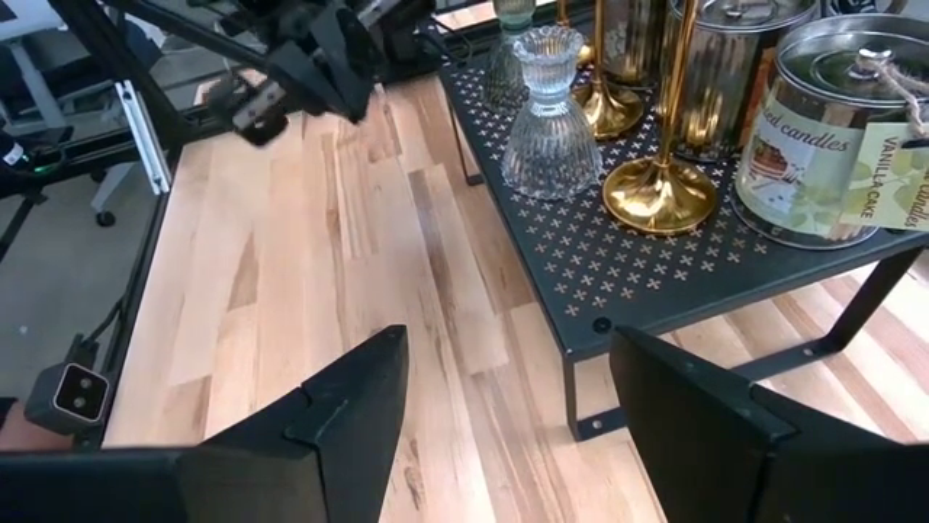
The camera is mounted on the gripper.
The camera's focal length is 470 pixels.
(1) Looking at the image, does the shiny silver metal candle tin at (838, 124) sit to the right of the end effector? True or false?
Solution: true
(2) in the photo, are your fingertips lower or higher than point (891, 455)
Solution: The fingertips are higher in the photo.
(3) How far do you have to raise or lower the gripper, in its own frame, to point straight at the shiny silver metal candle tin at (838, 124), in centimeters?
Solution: It's 4.1 cm up.
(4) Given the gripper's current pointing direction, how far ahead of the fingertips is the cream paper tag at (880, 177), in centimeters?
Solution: Around 10.7 cm forward.
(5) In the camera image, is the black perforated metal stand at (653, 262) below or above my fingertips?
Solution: The black perforated metal stand at (653, 262) appears above the fingertips in the camera image.
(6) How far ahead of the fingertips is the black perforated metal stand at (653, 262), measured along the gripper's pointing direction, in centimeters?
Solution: Around 15.5 cm to go.
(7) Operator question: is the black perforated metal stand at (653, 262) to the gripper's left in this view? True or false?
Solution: false
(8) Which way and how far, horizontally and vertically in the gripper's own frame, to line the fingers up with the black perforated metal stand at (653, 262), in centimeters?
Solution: It's 9.1 cm right and 3.7 cm down.
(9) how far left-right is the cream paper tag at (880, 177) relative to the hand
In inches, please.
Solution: Best guess: 6.5 in right.
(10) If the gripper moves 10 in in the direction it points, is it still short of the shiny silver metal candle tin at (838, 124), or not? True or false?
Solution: false
